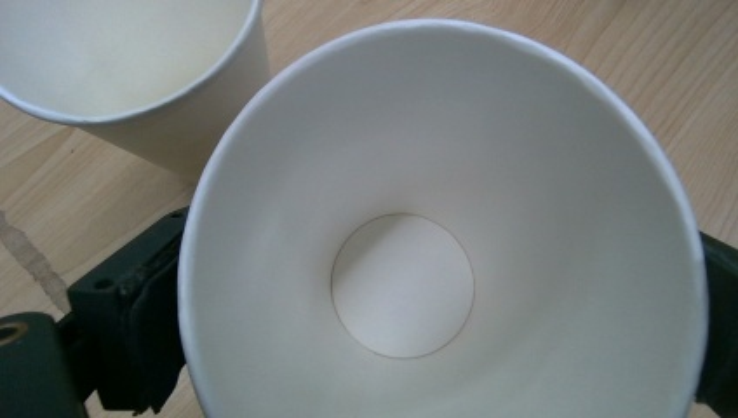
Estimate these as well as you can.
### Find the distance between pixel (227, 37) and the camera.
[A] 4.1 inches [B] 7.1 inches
A

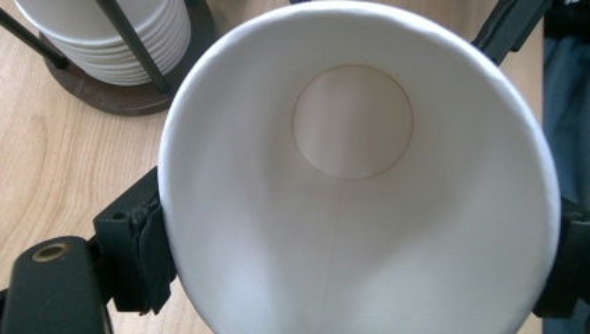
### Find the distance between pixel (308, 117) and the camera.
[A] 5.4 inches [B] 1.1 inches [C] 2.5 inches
A

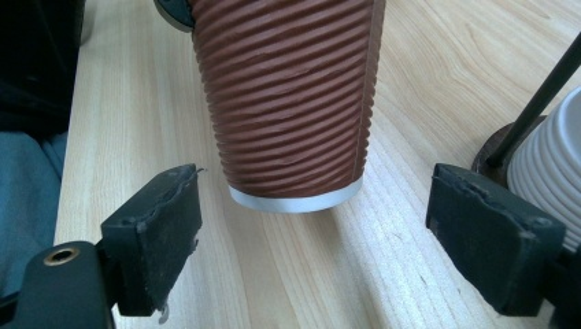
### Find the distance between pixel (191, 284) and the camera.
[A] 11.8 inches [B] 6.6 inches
B

